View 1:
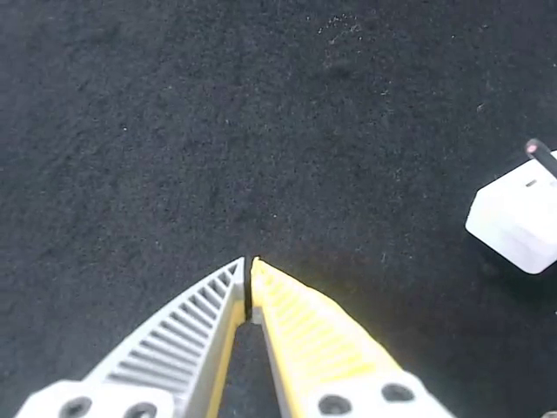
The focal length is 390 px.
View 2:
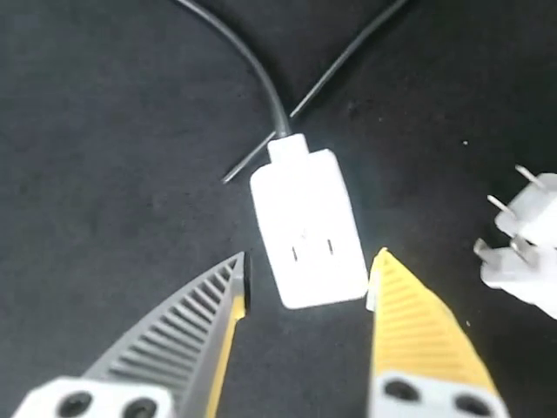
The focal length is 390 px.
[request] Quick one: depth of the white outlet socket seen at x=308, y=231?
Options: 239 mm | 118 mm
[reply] 118 mm
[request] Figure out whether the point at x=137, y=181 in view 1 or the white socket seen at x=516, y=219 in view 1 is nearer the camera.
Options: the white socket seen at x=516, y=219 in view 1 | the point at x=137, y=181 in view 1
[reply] the white socket seen at x=516, y=219 in view 1
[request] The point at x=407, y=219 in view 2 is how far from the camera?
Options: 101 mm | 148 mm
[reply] 148 mm
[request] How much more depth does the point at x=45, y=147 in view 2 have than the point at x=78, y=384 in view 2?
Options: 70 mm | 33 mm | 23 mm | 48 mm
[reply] 70 mm
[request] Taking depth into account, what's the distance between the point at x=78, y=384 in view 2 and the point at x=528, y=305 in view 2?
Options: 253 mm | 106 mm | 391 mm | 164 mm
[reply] 164 mm
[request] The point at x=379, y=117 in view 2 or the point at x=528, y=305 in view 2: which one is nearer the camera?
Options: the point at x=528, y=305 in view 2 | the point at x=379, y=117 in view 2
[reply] the point at x=379, y=117 in view 2
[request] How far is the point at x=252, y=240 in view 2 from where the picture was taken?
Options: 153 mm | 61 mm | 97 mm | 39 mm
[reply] 153 mm
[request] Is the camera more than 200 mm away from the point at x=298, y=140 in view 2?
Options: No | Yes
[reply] No
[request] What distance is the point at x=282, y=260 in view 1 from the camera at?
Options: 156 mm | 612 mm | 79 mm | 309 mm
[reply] 156 mm
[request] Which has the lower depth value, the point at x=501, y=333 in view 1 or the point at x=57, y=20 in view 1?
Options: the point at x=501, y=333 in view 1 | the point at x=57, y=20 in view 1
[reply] the point at x=501, y=333 in view 1
